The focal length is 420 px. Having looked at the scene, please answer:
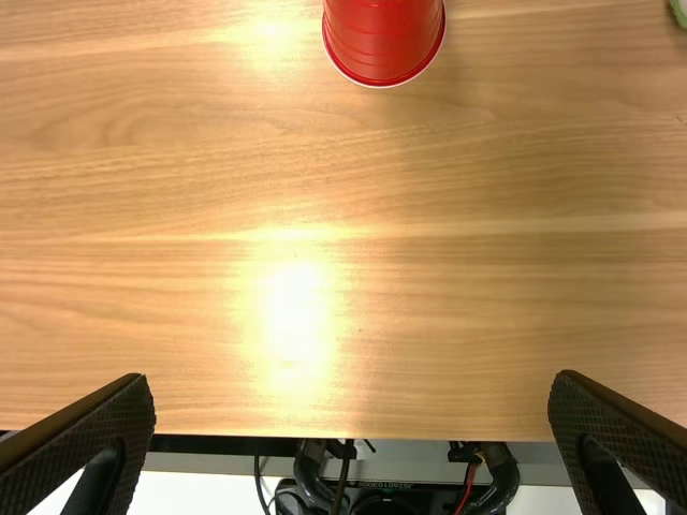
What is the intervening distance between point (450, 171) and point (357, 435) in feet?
0.769

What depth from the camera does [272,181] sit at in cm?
34.5

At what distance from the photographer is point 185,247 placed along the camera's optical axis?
35.7cm

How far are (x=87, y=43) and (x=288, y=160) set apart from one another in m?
0.196

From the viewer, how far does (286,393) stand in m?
0.362

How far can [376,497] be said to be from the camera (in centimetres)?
35.8

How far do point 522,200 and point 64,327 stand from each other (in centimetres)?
41.0

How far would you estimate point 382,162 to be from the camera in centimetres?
33.4

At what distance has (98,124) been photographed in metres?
0.353

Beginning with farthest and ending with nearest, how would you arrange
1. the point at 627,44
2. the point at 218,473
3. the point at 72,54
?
the point at 218,473
the point at 72,54
the point at 627,44

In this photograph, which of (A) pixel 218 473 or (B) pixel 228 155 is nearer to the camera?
(B) pixel 228 155

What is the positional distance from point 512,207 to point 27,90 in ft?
1.370

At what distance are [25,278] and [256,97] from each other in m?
0.266

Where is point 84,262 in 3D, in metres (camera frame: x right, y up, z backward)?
(-0.232, -0.006, -0.368)

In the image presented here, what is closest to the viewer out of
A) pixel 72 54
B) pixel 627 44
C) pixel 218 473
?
pixel 627 44

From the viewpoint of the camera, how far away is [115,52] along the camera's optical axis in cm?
34.5

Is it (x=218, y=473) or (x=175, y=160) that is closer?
(x=175, y=160)

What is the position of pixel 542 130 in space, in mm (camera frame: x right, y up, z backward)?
(150, 96, -320)

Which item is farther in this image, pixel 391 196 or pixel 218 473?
pixel 218 473

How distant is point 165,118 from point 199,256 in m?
0.118

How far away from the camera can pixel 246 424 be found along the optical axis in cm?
36.8

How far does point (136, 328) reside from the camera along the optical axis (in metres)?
0.369

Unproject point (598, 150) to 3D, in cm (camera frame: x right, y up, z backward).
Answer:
(19.2, 8.0, -31.8)
